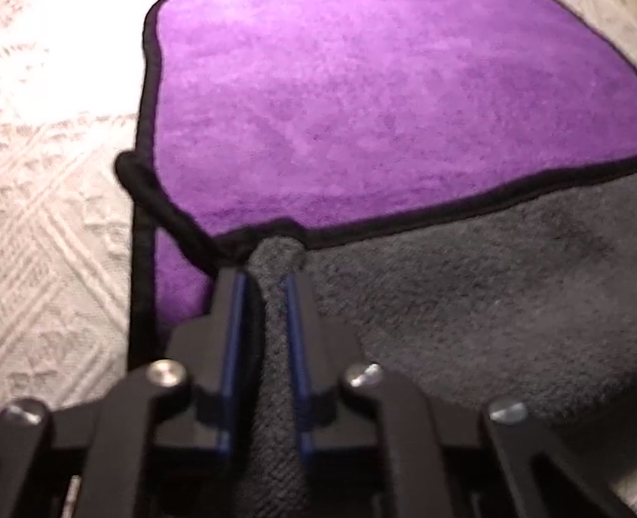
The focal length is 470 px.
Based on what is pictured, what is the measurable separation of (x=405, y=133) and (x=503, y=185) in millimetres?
47

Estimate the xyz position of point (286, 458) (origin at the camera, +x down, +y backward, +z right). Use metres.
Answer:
(0.048, -0.102, -0.006)

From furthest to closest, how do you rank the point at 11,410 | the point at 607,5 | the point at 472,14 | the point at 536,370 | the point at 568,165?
the point at 607,5 → the point at 472,14 → the point at 568,165 → the point at 536,370 → the point at 11,410

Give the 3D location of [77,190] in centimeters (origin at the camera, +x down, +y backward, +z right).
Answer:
(-2.4, -16.3, -9.4)

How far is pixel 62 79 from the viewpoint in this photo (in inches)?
7.80

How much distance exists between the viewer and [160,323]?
13.3cm

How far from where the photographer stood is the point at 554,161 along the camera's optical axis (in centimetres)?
18.2

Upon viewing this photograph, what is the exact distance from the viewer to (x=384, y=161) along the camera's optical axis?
0.176 metres

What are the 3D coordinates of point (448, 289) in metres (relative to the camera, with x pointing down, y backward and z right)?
(0.010, -0.140, 0.040)

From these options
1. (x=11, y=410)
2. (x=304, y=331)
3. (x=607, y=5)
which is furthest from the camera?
(x=607, y=5)

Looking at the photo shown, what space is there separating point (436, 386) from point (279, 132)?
0.117 meters

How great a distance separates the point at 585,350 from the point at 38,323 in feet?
0.560

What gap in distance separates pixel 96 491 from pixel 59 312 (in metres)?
0.099

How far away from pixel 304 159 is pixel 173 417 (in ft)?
0.394

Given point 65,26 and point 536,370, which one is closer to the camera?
point 536,370

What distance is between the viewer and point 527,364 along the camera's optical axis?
120 millimetres

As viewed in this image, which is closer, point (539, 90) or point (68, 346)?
point (68, 346)

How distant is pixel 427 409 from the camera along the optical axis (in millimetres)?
77

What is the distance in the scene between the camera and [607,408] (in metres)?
0.114

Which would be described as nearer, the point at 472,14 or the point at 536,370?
the point at 536,370

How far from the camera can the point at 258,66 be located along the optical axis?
207 mm

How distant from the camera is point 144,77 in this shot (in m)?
0.199

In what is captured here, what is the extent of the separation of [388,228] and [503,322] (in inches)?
1.97
